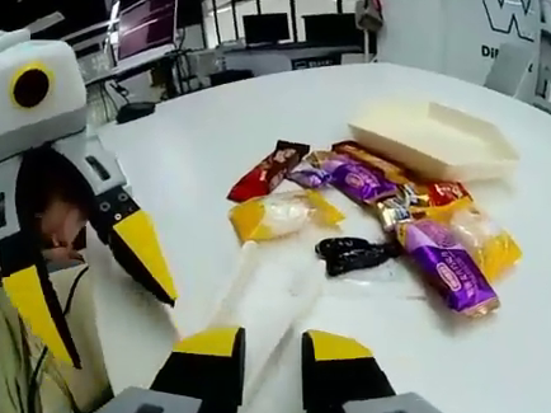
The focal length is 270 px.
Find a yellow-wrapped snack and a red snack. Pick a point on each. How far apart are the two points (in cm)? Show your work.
Yellow-wrapped snack: pixel (274, 215), depth ≈ 18.0 cm
Red snack: pixel (267, 176), depth ≈ 22.7 cm
Difference in the image plane ≈ 3.3 cm
Depth difference = 22.7 − 18.0 = 4.7 cm
Straight-line distance = √(difference in the image plane² + depth difference²) = √(3.3² + 4.7²) = 5.7 cm
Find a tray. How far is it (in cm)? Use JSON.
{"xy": [444, 144], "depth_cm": 27.3}
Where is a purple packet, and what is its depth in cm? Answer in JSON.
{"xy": [429, 243], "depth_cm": 13.7}
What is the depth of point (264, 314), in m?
0.136
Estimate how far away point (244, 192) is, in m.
0.220
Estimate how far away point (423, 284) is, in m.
0.135
